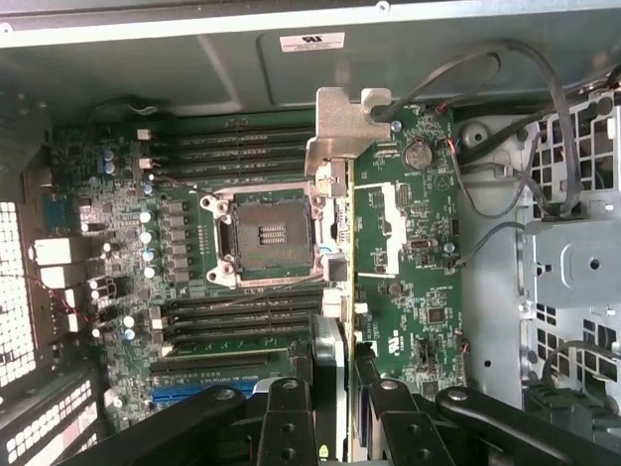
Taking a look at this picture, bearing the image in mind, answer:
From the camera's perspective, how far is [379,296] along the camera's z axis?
301 millimetres

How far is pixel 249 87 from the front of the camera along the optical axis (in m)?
0.245

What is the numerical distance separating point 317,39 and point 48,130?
7.43 inches

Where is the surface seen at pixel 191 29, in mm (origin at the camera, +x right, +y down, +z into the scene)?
(-44, -76, 145)

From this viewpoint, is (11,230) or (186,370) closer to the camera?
(11,230)

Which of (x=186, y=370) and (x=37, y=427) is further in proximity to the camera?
(x=186, y=370)

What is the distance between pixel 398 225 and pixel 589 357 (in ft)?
0.511

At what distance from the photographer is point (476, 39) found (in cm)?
19.1

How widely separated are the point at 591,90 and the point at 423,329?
8.43 inches

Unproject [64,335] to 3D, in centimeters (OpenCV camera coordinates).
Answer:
(-18.1, 7.6, 28.4)

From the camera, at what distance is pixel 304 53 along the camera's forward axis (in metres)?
0.198

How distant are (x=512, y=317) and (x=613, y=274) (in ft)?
0.360

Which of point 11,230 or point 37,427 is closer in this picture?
point 37,427

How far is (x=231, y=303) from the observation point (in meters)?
0.292

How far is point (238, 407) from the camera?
0.099 m

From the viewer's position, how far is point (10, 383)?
0.776 feet

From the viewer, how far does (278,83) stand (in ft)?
0.787

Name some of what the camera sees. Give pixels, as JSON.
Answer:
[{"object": "motherboard", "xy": [410, 255]}, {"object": "gpu", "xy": [340, 145]}]
